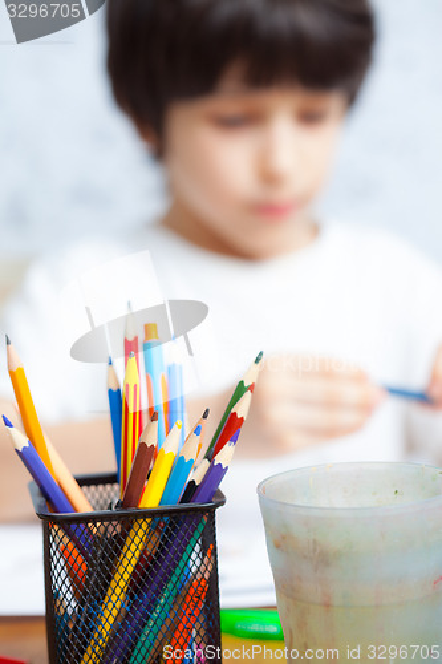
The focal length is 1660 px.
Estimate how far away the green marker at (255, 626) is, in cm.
82.1
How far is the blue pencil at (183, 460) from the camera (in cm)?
73.7
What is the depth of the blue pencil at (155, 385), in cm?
77.8
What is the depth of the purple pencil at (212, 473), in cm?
74.1
